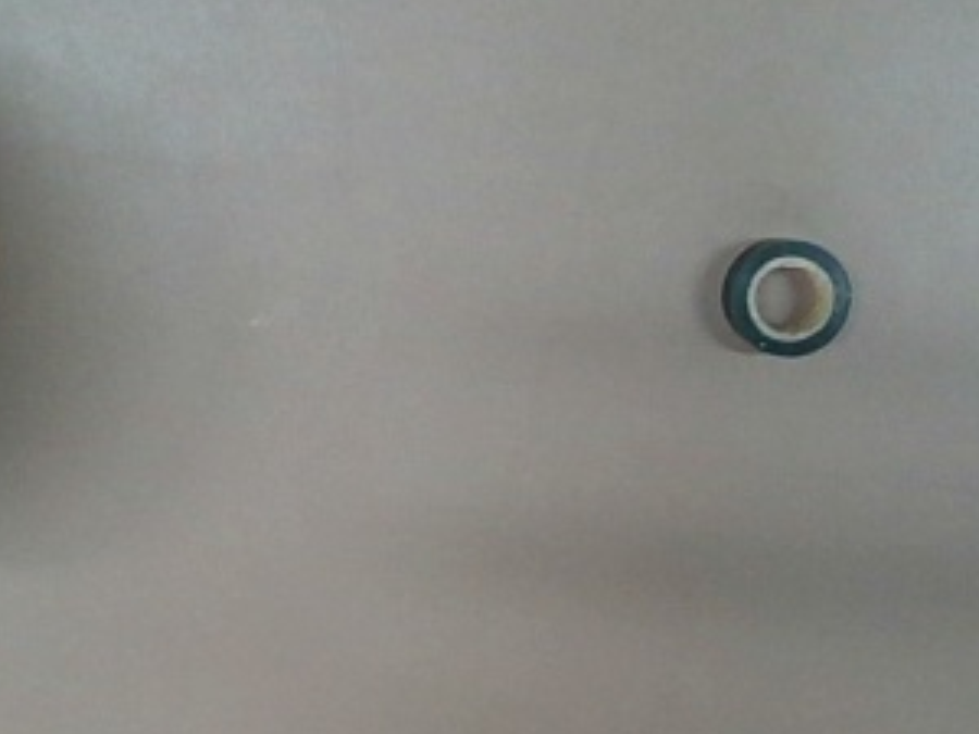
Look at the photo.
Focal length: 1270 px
Give your best guess for how wide the black tape roll is. Roughly 2.3 inches.
Say the depth of the black tape roll. Around 22.4 inches.
